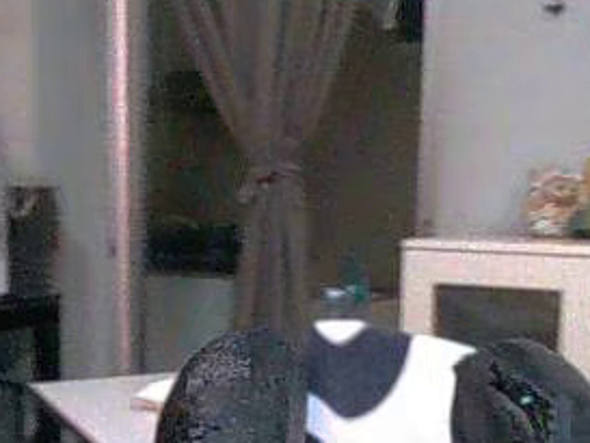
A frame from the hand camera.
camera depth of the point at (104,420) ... 99 centimetres
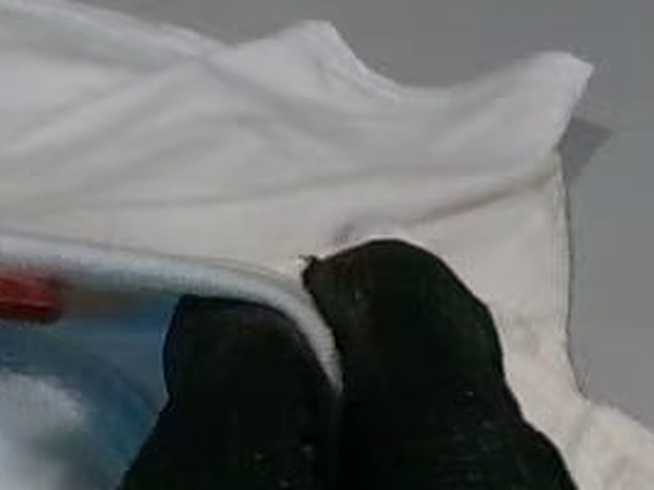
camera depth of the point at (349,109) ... 37 centimetres
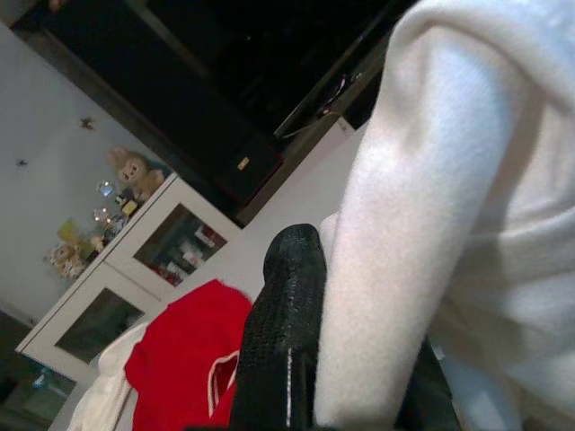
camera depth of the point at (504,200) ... 6 centimetres
